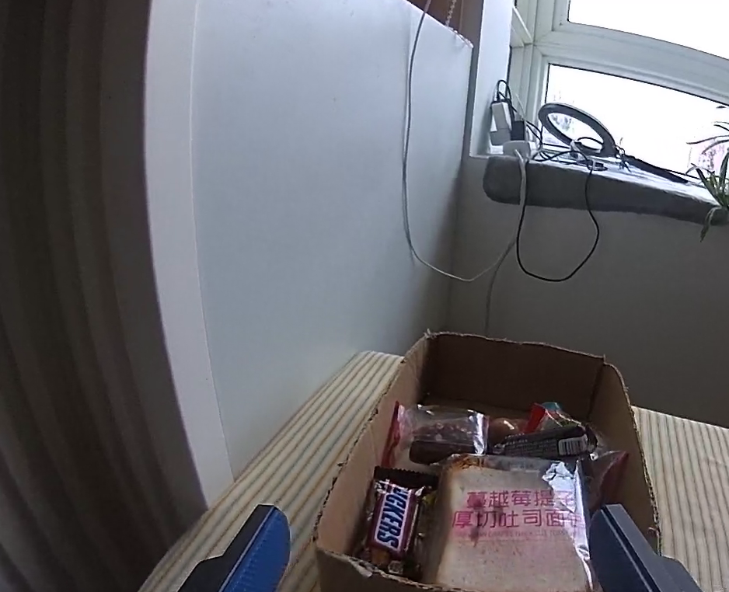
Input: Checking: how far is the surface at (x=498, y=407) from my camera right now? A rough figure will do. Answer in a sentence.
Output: The camera is 16in from the surface at (x=498, y=407).
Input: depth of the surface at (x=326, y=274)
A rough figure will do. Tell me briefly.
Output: Somewhere near 17in.
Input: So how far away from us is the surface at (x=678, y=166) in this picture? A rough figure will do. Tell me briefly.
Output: Estimated at 49in.
